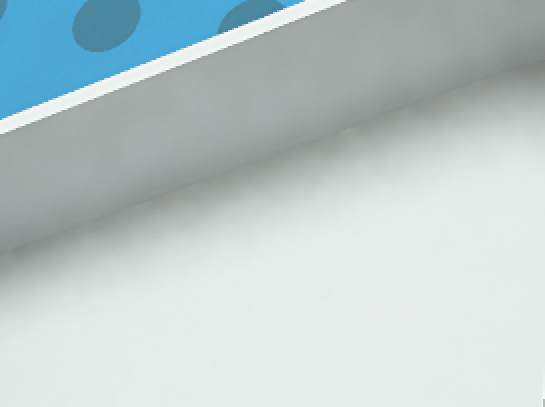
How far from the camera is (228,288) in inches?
10.02

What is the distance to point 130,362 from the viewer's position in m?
0.254

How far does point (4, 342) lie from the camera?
267mm

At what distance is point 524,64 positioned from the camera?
0.257 metres

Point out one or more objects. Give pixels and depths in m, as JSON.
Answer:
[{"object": "tray", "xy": [350, 238], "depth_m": 0.251}]

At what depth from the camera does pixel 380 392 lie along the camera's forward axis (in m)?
0.233

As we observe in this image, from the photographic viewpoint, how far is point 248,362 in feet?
0.805
